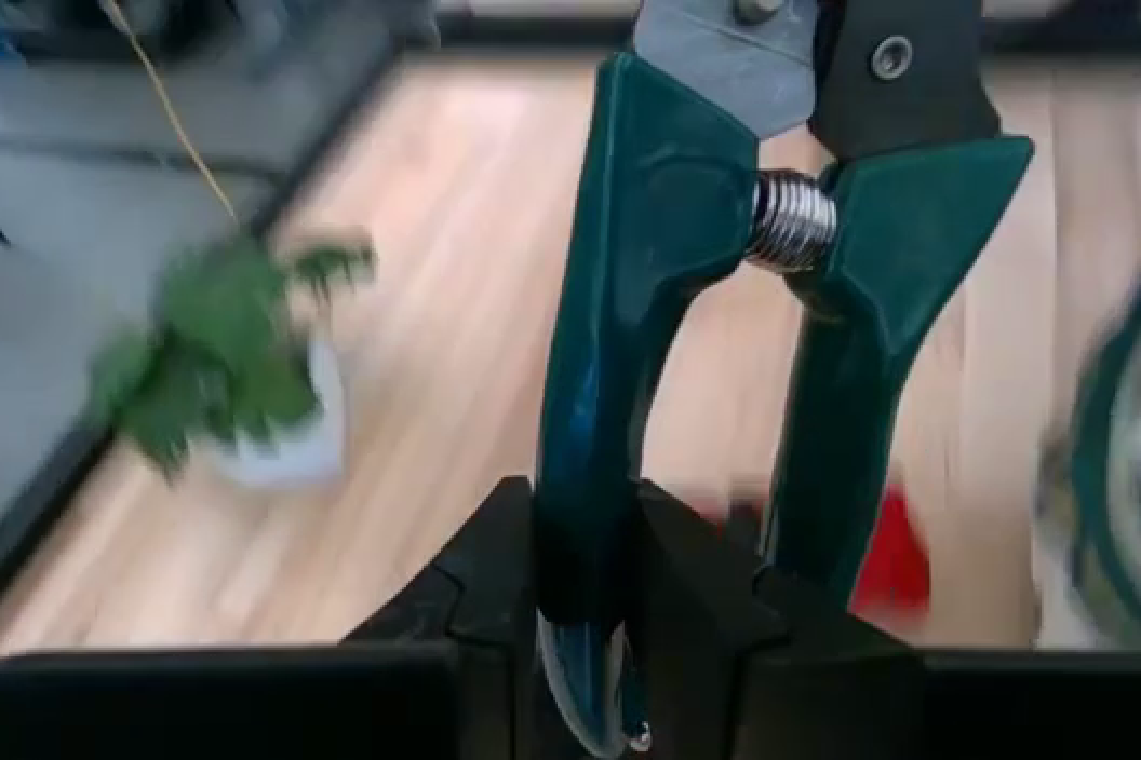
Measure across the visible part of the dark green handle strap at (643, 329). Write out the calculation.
Physical size ≈ 6.9 cm
Edges: (594, 619), (685, 87)
Size in pixels = √((685 - 594)² + (619 - 87)²) = 540 px
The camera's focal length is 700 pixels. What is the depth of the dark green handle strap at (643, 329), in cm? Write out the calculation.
Depth = focal length · physical size / size in pixels = 700 · 6.9 / 540 = 8.9 cm
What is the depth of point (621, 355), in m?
0.088
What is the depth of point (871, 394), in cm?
9.3
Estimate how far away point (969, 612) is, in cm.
30.6
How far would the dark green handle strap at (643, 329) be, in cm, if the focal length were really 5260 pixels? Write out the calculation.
Depth = focal length · physical size / size in pixels = 5260 · 6.9 / 540 = 67.2 cm
